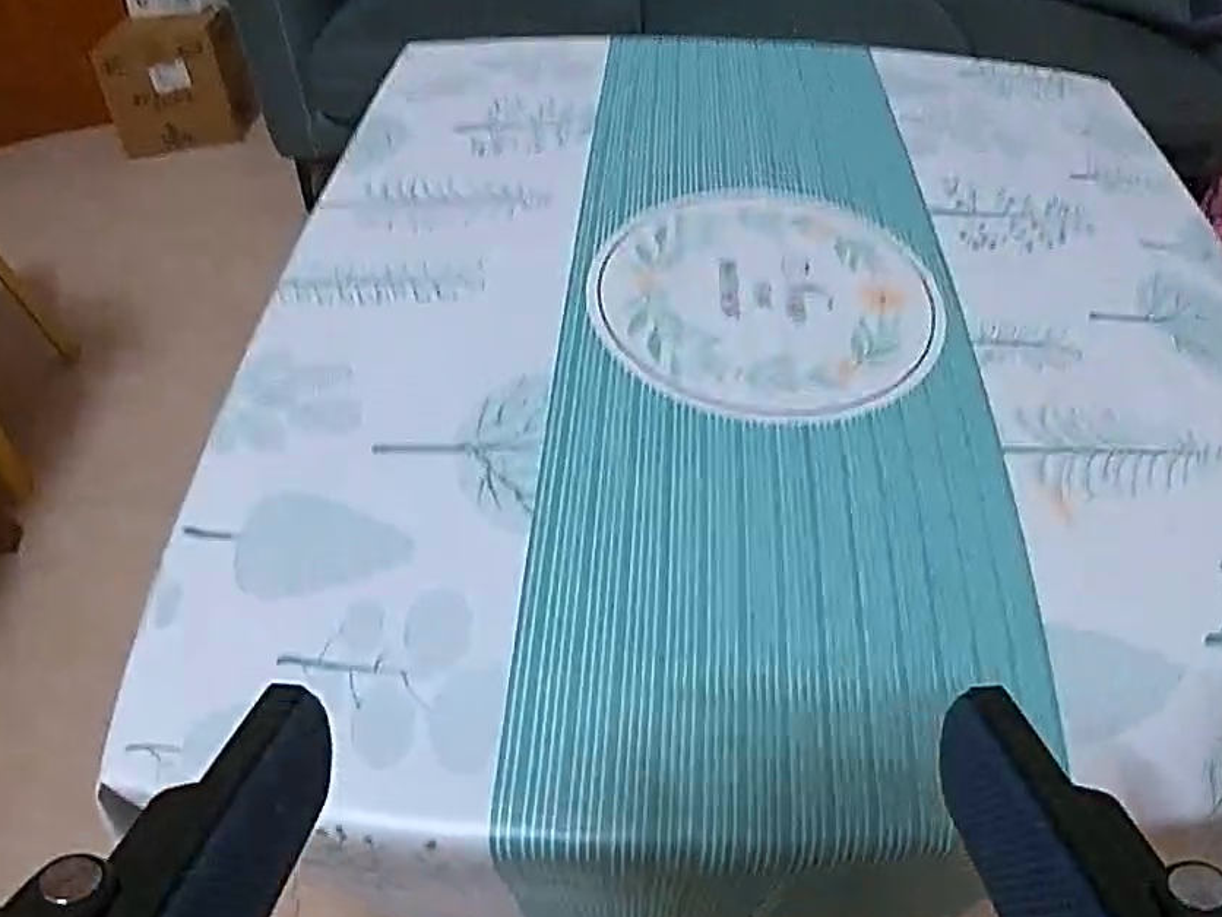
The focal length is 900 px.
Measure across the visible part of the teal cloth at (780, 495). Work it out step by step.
Physical size ~ 22.8 cm
Edges: (539, 484), (1015, 507)
Size in pixels = sqrt((1015 - 539)**2 + (507 - 484)**2) = 477 px
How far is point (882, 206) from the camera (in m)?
0.562
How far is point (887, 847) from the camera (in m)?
0.308
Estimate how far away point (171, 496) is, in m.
1.250
